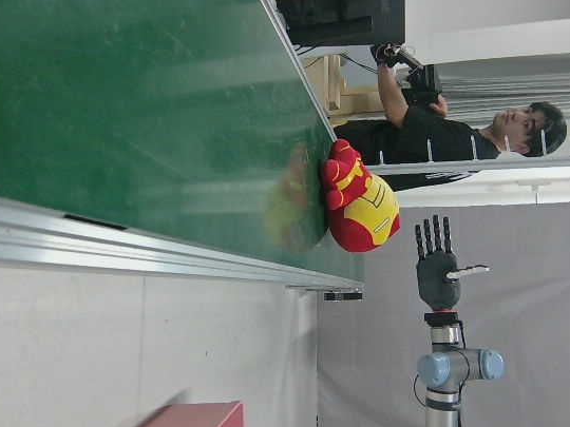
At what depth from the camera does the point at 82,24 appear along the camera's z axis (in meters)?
0.20

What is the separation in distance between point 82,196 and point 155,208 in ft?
0.20

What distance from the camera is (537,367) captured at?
1518 millimetres

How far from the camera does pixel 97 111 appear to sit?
0.21 meters

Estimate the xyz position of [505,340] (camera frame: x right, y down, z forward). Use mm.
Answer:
(710, 409, 1556)

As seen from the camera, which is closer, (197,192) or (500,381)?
(197,192)

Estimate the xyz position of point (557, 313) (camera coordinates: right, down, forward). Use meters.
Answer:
(0.865, 0.318, 1.528)

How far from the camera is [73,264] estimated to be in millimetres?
198

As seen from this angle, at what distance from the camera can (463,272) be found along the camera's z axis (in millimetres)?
1275

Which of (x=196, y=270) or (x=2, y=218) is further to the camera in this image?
(x=196, y=270)

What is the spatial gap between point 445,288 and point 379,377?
51.0cm

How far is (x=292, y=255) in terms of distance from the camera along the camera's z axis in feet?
1.90

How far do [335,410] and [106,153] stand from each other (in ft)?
5.30

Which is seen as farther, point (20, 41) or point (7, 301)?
point (7, 301)

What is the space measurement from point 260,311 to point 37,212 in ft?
3.08

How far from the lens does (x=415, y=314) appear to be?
1630 millimetres

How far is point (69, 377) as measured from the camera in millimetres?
485
